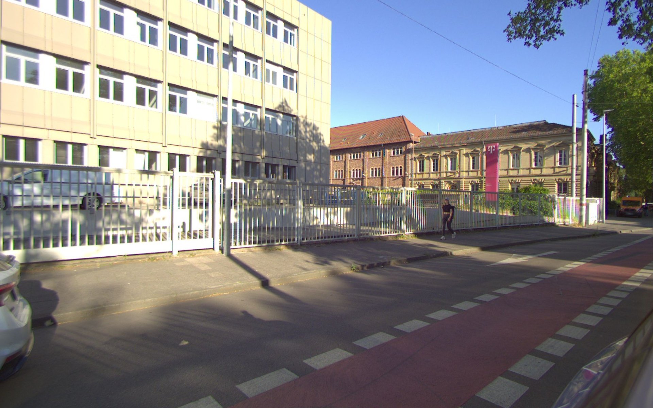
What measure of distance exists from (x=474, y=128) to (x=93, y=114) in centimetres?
5238

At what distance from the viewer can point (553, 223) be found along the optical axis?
21.5 m

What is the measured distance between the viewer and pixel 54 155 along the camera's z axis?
2584cm

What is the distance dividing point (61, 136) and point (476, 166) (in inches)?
1956

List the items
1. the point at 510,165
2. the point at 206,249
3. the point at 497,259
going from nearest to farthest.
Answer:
1. the point at 206,249
2. the point at 497,259
3. the point at 510,165

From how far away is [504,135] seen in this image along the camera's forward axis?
4812cm

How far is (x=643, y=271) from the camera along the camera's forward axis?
7.68m

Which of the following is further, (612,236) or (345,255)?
(612,236)

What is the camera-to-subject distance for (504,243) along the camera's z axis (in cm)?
1273

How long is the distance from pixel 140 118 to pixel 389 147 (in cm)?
4462

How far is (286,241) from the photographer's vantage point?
32.9 feet

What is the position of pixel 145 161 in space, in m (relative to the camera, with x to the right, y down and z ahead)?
(-13.34, -2.83, 25.55)

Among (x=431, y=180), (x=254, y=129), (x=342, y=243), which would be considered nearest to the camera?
(x=342, y=243)

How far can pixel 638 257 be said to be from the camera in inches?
379

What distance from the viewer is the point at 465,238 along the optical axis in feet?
44.8

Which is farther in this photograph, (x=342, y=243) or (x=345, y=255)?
(x=342, y=243)

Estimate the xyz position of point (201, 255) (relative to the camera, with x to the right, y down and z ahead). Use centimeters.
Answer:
(-297, 130, 827)

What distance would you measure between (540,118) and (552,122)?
2.31 m

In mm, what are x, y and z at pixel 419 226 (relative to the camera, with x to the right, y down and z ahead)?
(4344, 1155, 15016)

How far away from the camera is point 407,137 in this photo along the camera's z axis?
5866cm

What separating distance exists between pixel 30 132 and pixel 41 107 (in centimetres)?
170

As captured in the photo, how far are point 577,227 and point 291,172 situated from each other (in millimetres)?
25271

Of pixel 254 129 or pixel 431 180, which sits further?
pixel 431 180
